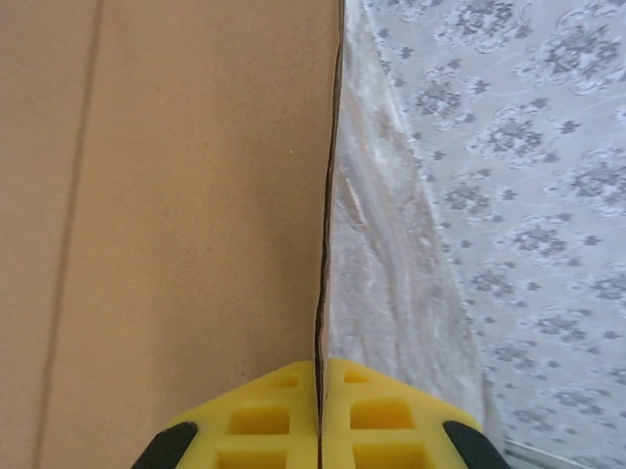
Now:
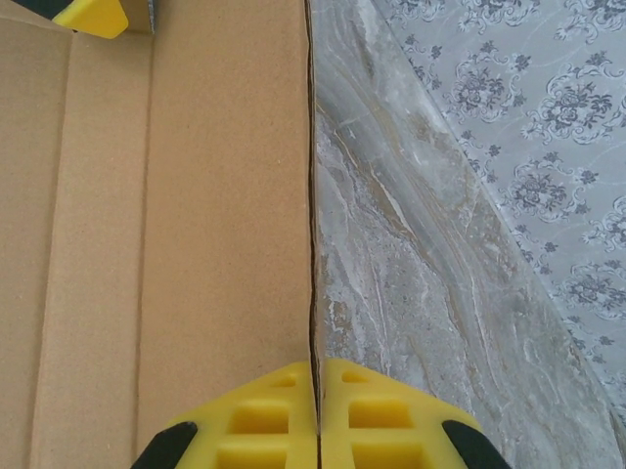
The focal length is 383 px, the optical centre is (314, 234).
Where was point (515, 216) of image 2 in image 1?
[443, 214]
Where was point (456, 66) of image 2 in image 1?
[422, 72]
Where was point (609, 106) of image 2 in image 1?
[538, 143]
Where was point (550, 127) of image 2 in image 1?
[489, 148]
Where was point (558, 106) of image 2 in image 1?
[499, 133]
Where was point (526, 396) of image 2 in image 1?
[432, 365]
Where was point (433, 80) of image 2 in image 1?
[397, 78]
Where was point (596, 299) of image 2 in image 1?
[490, 289]
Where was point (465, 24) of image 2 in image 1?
[439, 37]
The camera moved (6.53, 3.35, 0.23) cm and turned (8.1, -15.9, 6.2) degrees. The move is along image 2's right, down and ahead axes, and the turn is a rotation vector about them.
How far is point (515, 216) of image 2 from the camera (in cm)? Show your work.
In image 1: (443, 214)
Lens distortion: small
With the camera's turn undone = (443, 214) rotated by (-8.1, 15.9, -6.2) degrees = (577, 247)
Parallax in x = 577 − 515 = 62 px
Pixels from centre = 577 − 314 = 263 px
Depth = (focal length × move right − pixels from centre × move ahead) ÷ parallax = (383 × 6.53 − 263 × 0.23) ÷ 62 = (2500.99 − 60.49) ÷ 62 = 2440.5 ÷ 62 = 39.4 cm
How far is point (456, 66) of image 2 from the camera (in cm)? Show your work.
In image 1: (422, 72)
Lens distortion: small
With the camera's turn undone = (422, 72) rotated by (-8.1, 15.9, -6.2) degrees = (523, 101)
Parallax in x = 523 − 456 = 67 px
Pixels from centre = 523 − 314 = 209 px
Depth = (focal length × move right − pixels from centre × move ahead) ÷ parallax = (383 × 6.53 − 209 × 0.23) ÷ 67 = (2500.99 − 48.07) ÷ 67 = 2452.92 ÷ 67 = 36.6 cm
